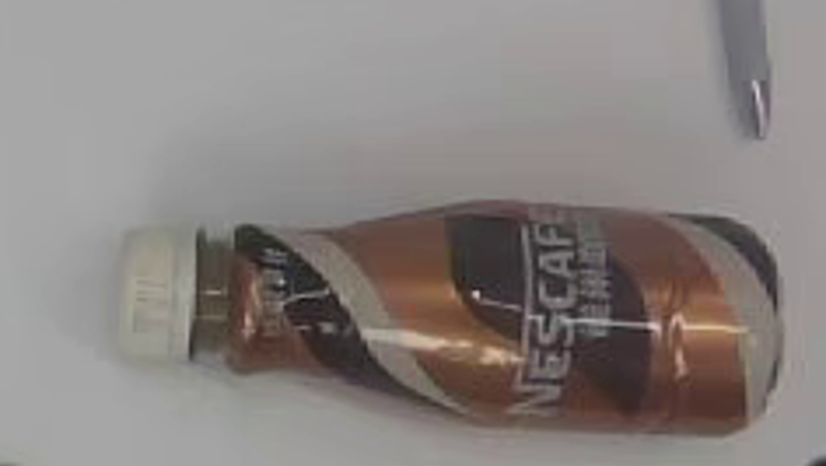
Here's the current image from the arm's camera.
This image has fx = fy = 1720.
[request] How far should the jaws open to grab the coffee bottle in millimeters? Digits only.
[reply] 51
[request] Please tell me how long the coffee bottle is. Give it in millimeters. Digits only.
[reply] 163
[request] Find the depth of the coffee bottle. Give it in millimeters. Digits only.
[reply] 413
